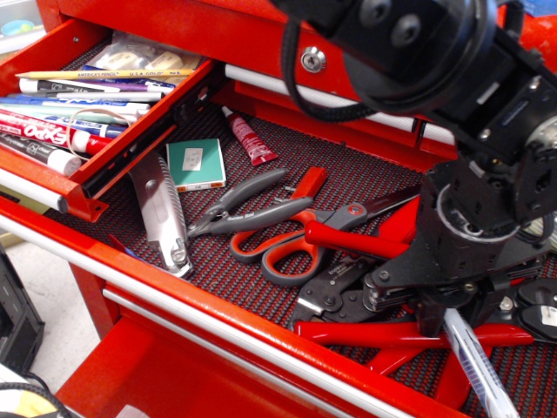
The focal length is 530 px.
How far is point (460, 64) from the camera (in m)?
0.14
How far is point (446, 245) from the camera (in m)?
0.27
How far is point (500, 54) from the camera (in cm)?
16.4
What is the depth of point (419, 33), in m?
0.14
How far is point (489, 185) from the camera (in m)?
0.23
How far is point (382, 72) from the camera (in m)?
0.14
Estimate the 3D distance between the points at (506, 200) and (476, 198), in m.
0.01
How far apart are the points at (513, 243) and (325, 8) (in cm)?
22.2
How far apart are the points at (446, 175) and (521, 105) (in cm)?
10.0
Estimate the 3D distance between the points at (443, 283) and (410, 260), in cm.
2.1
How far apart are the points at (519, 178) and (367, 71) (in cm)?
9.0
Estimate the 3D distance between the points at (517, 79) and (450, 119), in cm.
2.5
